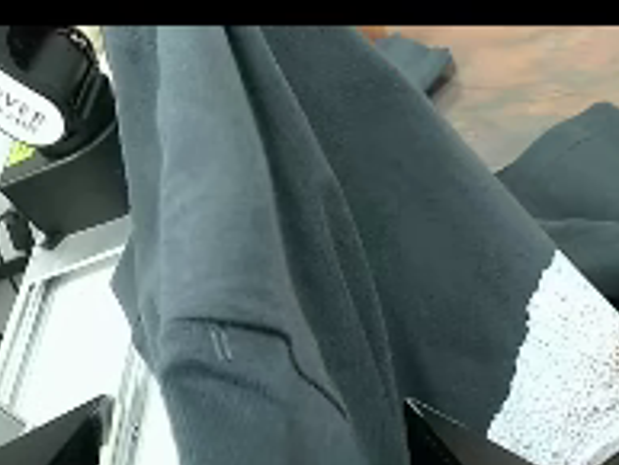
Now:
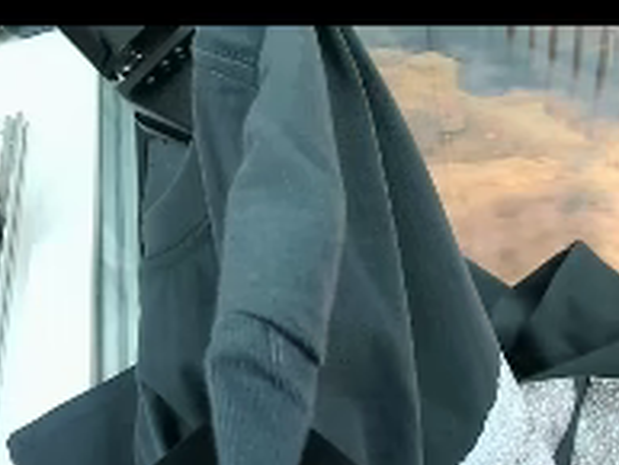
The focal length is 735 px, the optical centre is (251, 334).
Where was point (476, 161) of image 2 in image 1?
out of view
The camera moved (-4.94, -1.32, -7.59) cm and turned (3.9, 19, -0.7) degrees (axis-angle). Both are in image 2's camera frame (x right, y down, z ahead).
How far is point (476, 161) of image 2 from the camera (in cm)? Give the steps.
In image 1: out of view, so can't triangulate
Depth ≈ 61.6 cm
